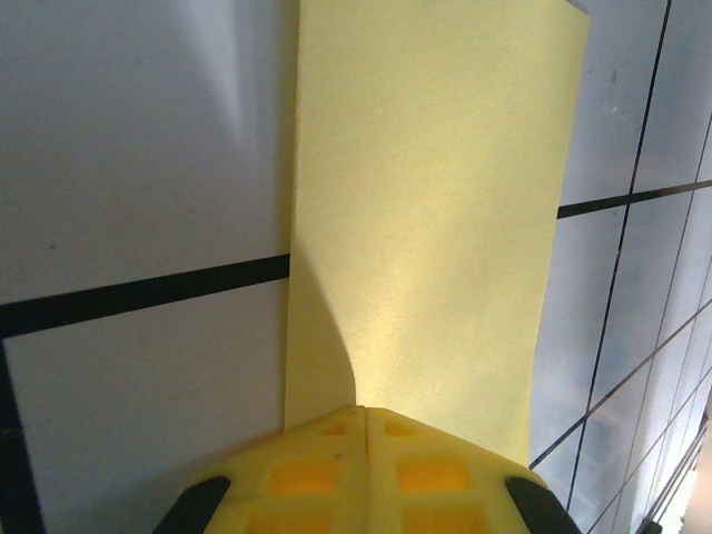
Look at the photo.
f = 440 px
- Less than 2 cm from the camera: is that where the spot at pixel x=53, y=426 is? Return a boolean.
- false
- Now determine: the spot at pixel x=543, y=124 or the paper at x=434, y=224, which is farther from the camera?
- the spot at pixel x=543, y=124
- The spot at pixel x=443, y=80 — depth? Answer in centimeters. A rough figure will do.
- 9 cm
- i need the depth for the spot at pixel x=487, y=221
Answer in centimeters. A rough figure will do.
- 11 cm
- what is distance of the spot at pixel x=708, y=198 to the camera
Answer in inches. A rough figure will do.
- 10 in
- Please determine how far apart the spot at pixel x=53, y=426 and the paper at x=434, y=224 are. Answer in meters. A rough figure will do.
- 0.07 m
